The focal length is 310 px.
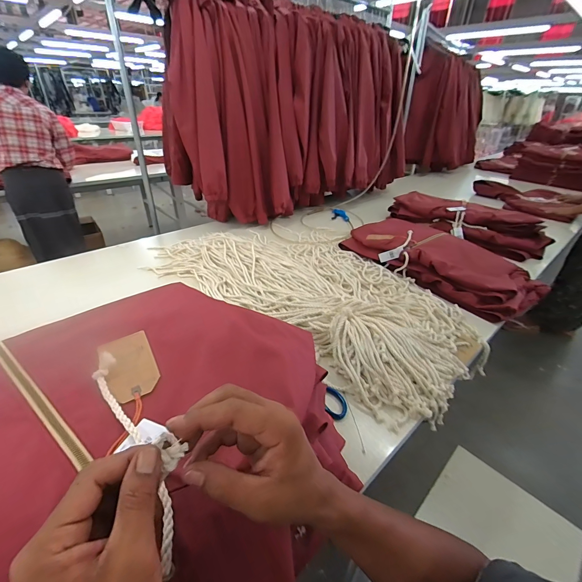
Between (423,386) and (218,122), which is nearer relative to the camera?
(423,386)

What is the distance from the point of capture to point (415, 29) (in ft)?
6.669

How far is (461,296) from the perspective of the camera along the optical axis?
92.3 centimetres

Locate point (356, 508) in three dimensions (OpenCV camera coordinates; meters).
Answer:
(0.056, 0.185, 0.261)

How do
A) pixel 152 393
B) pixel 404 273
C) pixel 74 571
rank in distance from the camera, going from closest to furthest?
pixel 74 571 < pixel 152 393 < pixel 404 273

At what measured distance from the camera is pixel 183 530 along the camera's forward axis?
26.3 centimetres

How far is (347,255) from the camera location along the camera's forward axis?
1155 mm

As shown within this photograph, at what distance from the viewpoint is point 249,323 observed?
43.9 cm

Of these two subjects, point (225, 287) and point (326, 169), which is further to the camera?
point (326, 169)

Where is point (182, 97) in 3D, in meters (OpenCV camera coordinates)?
(-0.395, -0.703, 1.115)

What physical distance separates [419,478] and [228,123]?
1642 mm

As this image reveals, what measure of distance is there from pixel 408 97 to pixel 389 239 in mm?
1699

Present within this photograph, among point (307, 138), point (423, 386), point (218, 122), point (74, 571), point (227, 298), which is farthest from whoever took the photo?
point (307, 138)

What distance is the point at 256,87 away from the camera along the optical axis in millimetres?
1224

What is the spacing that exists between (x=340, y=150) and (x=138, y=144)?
0.910 metres

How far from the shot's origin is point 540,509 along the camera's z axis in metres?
0.717

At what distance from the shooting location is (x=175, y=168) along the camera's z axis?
1.285 meters

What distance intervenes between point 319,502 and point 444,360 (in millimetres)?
557

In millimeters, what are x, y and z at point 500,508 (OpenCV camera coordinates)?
(504, 525, 738)

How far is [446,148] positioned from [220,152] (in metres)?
2.009

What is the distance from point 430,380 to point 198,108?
3.848 ft

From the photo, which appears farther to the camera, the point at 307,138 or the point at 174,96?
the point at 307,138

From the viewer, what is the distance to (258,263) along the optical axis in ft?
3.293
